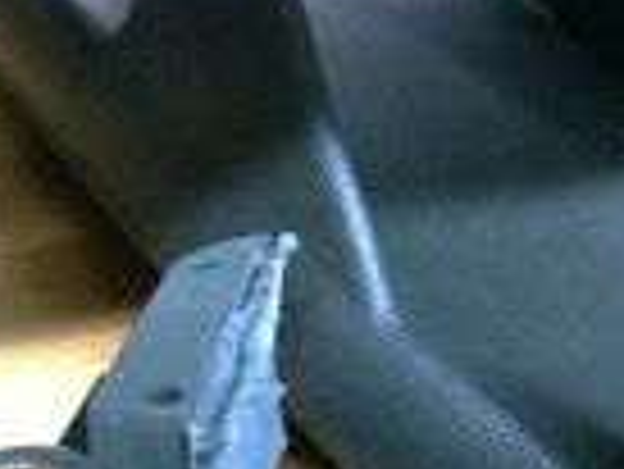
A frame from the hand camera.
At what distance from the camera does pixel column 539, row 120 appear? 17.7 cm.
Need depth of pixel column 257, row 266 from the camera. 9.3 cm.
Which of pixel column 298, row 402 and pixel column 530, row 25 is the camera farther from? Pixel column 530, row 25.
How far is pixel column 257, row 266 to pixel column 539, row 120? 9.9 cm.
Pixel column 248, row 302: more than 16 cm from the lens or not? Nope.
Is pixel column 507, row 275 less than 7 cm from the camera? Nope.
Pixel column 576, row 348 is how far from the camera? 11.7 cm.
